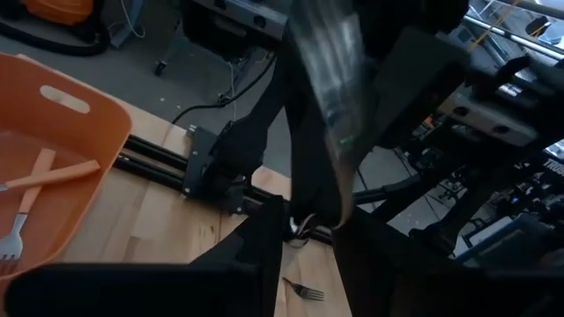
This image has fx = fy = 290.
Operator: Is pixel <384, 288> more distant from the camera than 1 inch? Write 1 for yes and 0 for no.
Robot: 1
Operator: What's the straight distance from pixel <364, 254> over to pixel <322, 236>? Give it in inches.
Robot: approx. 25.1 inches
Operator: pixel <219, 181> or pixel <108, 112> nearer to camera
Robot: pixel <108, 112>
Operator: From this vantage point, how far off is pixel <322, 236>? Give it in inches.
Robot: approx. 26.9 inches
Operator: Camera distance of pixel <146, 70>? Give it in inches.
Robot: approx. 84.9 inches
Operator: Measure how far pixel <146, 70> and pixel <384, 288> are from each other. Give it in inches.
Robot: approx. 96.6 inches
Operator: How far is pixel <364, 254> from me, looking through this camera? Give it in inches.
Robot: approx. 2.8 inches
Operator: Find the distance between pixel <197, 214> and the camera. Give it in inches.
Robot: approx. 20.5 inches
